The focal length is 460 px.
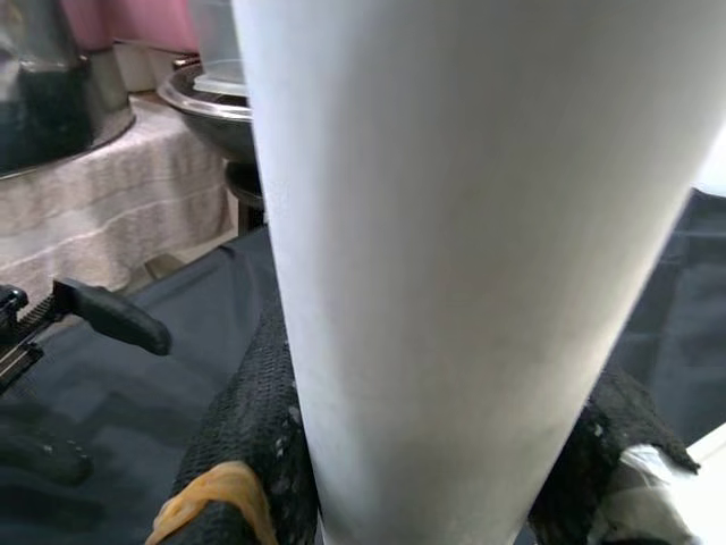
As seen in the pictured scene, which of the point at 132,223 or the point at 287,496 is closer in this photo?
the point at 287,496

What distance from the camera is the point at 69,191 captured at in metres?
0.62

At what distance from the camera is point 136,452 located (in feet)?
0.83

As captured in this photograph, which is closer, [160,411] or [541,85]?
[541,85]

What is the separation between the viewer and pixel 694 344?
1.105ft

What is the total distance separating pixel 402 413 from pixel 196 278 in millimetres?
363

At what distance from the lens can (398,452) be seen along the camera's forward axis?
57 mm

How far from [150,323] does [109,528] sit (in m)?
0.10

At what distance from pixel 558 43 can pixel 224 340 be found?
320mm

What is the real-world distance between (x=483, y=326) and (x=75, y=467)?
0.720 ft

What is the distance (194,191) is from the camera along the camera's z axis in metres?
0.78

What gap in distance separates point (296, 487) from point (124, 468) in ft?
0.77

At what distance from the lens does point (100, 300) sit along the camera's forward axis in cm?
25.1

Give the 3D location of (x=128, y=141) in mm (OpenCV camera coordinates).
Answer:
(-348, -186, 671)

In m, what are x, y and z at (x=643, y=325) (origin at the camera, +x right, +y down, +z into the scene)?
(0.214, 0.044, 0.350)

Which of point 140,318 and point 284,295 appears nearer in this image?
point 284,295

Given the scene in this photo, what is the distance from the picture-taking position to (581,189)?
0.136ft

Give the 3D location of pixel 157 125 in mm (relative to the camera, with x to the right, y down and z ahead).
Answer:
(-331, -226, 726)

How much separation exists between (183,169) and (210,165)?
1.98 inches

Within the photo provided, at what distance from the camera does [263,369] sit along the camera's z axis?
0.07m

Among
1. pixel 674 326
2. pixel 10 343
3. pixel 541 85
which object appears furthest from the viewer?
pixel 674 326

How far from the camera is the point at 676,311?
14.29 inches

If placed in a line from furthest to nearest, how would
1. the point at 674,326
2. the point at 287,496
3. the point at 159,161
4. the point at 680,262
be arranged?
1. the point at 159,161
2. the point at 680,262
3. the point at 674,326
4. the point at 287,496
